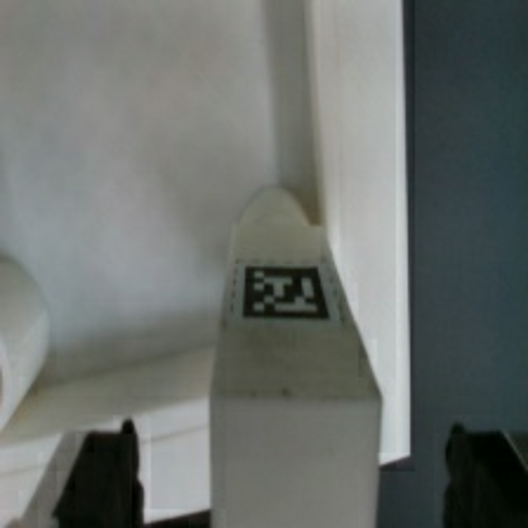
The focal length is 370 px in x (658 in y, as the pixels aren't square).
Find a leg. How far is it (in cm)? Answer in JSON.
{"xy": [293, 354], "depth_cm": 7.5}
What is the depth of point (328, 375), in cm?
7.0
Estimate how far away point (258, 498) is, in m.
0.069
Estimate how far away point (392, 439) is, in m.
0.142
